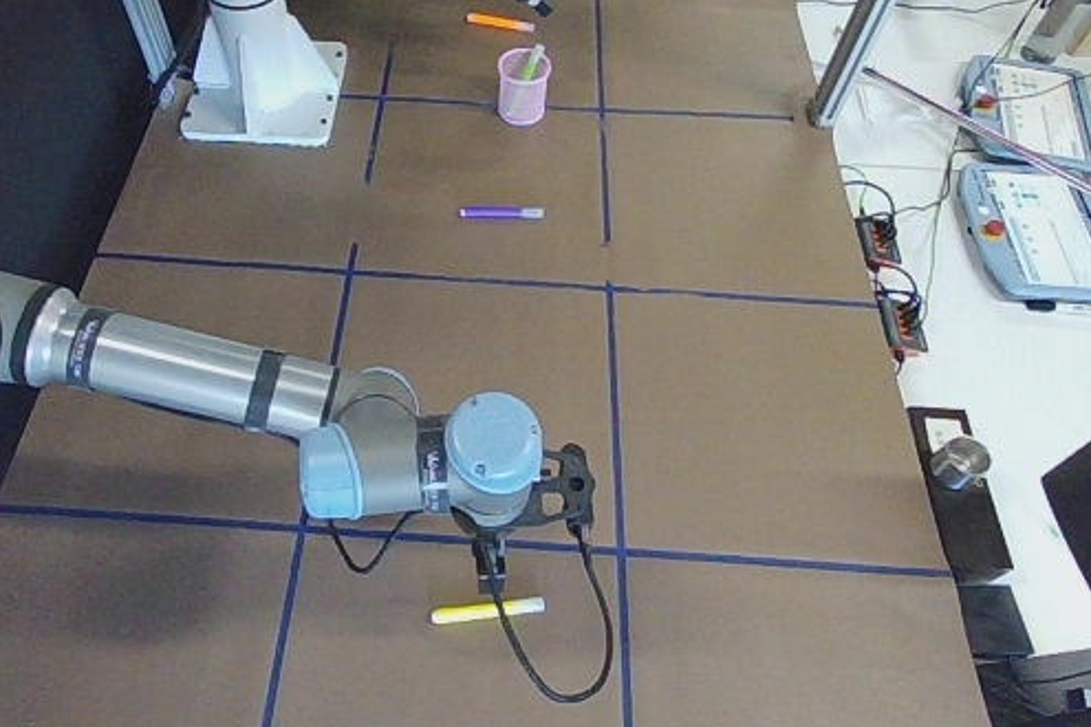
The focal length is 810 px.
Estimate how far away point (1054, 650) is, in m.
1.035
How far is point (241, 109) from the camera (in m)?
1.426
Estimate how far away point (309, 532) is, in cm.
102.3
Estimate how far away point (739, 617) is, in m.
0.961
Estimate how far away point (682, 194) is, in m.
1.350
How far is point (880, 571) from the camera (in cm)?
99.1
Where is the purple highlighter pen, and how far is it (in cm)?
(466, 212), 131.9 cm
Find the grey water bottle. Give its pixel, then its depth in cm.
(1070, 3), 158.3 cm
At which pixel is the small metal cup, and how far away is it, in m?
(962, 461), 1.093 m
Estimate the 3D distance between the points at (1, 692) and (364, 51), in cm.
117.1
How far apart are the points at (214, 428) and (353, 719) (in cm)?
41.5
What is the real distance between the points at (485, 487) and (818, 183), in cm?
99.3
